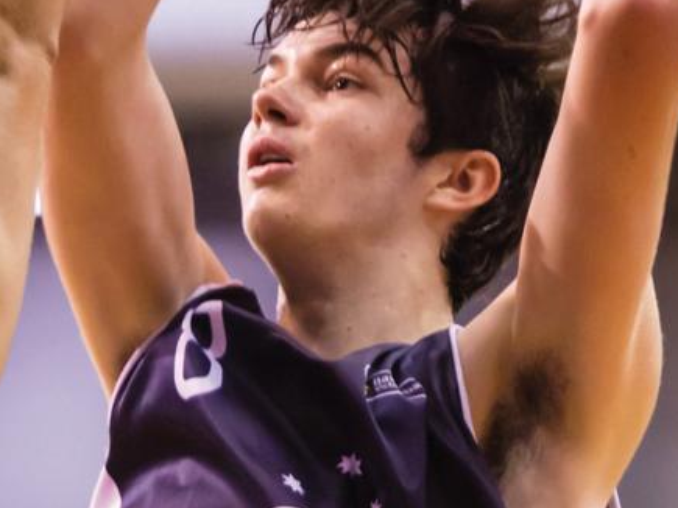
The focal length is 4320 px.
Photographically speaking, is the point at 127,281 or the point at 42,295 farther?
the point at 42,295

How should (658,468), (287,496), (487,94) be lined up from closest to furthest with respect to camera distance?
(287,496) < (487,94) < (658,468)

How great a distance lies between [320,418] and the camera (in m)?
4.31

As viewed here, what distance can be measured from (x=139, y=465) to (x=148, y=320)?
21 cm

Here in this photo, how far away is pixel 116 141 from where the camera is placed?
14.5 feet

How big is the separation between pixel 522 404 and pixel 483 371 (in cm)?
6

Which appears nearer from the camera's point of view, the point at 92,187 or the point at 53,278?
the point at 92,187

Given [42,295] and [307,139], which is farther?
[42,295]

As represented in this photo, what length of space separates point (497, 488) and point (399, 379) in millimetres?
168

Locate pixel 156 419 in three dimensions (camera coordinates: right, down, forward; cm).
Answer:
(-18, 16, 427)

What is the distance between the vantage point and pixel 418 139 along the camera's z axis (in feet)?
15.7

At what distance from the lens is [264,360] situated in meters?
4.34

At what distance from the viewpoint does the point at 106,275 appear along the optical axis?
4451mm

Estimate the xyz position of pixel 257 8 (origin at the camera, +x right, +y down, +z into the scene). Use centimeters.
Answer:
(-24, -72, 1270)

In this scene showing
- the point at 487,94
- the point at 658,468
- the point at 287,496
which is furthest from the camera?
the point at 658,468

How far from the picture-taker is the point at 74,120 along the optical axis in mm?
4408

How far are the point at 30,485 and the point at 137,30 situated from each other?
1283 centimetres

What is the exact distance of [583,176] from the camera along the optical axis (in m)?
4.14

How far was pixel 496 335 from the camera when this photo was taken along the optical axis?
4377 millimetres

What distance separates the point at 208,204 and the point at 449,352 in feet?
39.9

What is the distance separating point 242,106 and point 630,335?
930 cm

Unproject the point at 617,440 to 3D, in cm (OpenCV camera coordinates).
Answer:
(29, 19, 444)

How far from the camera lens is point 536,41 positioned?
4.93 meters
